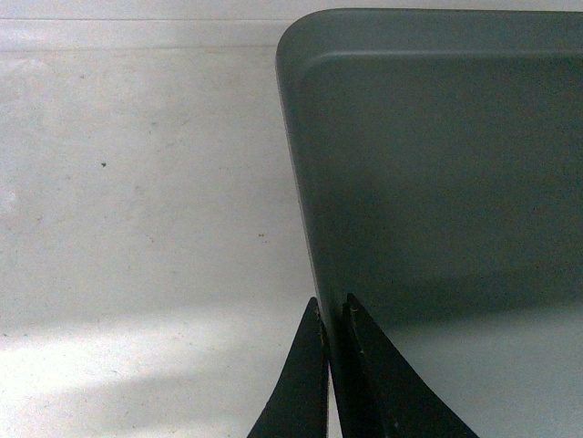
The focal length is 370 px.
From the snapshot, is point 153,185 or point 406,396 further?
point 153,185

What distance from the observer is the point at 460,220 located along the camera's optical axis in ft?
0.415

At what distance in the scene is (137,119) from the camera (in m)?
0.246

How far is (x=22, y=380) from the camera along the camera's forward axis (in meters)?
0.151

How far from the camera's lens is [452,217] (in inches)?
4.99

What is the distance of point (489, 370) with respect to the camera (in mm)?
102

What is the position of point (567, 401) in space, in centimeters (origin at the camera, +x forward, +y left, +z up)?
(10.0, -7.5, -4.9)

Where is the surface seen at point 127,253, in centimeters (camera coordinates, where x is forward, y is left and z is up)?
(18.5, 8.6, -1.5)

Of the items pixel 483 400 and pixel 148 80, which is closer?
pixel 483 400

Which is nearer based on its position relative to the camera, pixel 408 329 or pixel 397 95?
pixel 408 329

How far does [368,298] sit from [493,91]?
12.3cm

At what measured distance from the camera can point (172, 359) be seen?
0.532ft

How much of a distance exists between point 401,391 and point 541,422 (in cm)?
6.0

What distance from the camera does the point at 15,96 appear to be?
0.854 ft

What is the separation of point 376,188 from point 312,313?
0.061m

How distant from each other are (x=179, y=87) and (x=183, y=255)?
0.145 meters

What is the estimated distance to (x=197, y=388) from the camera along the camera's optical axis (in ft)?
0.520

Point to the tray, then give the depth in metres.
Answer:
[436,182], 0.134 metres

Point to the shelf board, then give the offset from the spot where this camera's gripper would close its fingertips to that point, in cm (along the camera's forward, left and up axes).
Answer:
[137,182], offset (11.0, 10.0, 4.6)
